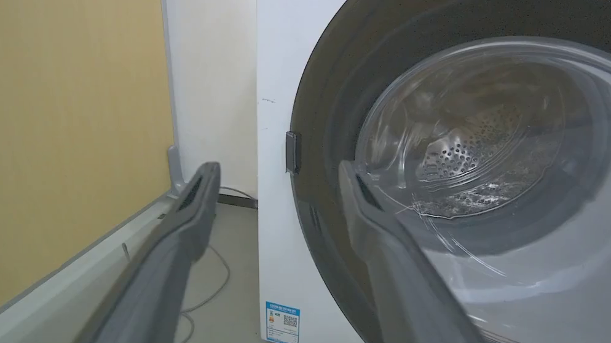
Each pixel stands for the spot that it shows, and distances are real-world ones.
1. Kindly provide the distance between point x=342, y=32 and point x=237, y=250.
30.7 inches.
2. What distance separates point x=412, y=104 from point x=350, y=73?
4.4 inches.
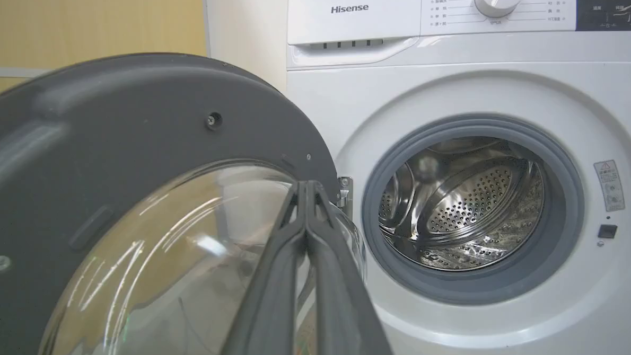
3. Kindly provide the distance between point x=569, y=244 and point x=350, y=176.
14.3 inches.
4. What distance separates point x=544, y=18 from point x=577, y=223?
12.1 inches.
